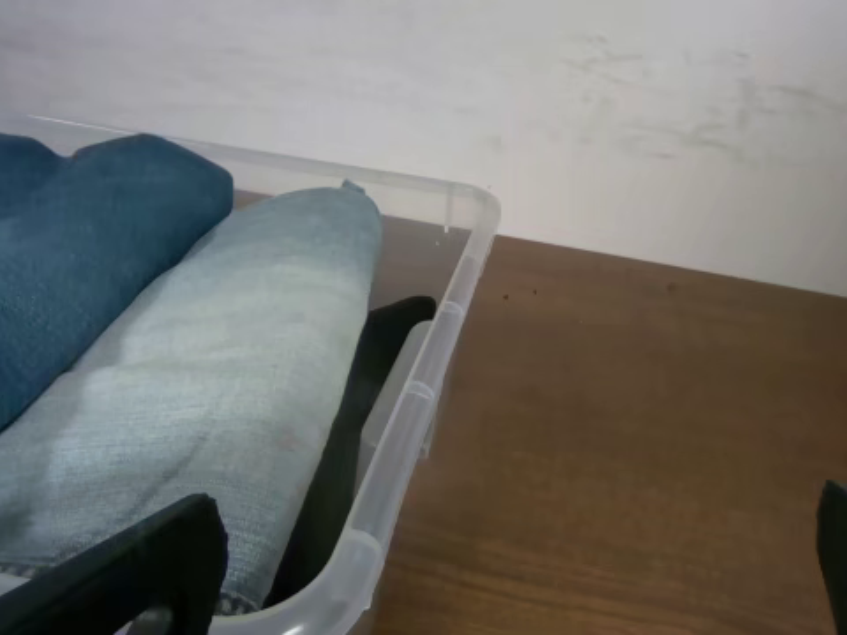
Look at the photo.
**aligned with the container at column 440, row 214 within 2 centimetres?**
no

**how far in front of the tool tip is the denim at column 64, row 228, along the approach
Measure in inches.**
6.5

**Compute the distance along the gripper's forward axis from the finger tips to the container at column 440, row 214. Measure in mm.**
266

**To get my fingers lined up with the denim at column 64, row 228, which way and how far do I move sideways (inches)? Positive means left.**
7.4

